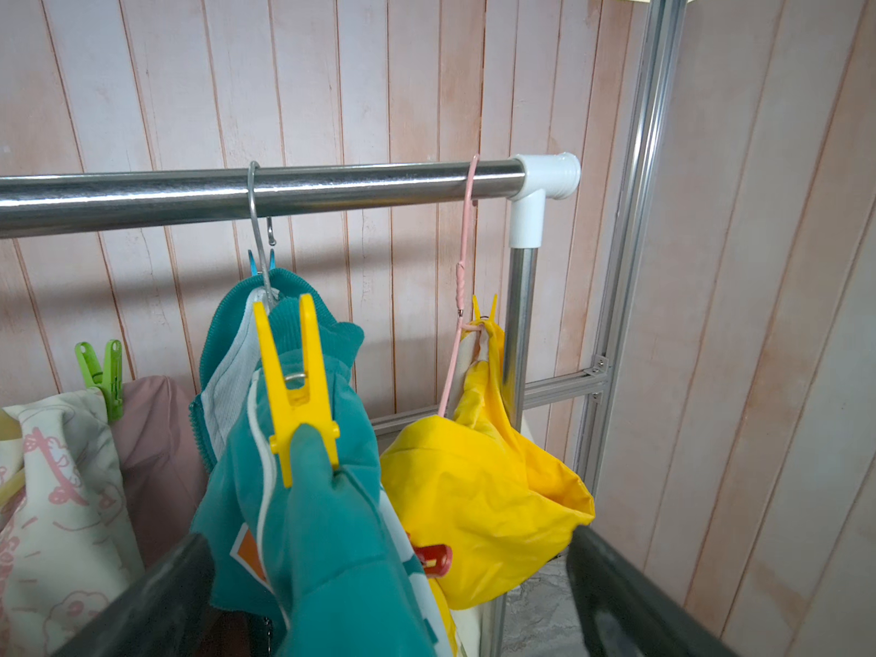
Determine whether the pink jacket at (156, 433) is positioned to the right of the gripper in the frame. no
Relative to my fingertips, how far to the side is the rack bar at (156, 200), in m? left 0.102 meters
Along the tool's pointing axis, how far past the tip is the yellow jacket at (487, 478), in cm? around 11.0 centimeters
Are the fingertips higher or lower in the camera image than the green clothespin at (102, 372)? lower
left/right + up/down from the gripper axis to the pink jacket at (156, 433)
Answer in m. left 0.180 meters, then down 0.104 meters
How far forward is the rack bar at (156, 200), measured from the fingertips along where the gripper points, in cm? around 10.7 centimeters
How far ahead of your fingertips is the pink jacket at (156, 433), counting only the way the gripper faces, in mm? around 161 millimeters
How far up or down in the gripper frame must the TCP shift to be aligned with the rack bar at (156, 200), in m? up 0.065 meters
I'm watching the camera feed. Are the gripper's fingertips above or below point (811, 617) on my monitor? above
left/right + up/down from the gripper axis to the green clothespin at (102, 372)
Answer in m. left 0.199 meters, then down 0.048 meters
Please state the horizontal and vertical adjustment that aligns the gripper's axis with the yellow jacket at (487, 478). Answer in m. right 0.063 meters, then down 0.095 meters
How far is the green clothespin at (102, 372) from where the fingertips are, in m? around 0.257 meters
